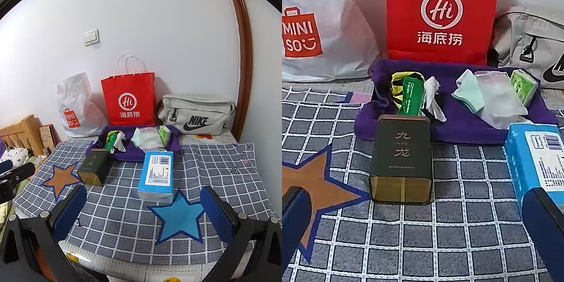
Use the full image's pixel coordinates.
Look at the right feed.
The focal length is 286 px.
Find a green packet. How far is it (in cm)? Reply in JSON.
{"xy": [524, 85], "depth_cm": 51.8}
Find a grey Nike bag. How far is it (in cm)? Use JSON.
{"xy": [558, 50], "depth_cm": 58.3}
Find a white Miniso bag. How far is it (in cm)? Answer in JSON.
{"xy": [306, 8], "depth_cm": 46.0}
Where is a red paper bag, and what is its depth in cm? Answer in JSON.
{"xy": [443, 4], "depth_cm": 54.5}
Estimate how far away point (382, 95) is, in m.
0.521
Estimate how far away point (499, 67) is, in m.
0.619
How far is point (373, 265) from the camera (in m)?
0.302
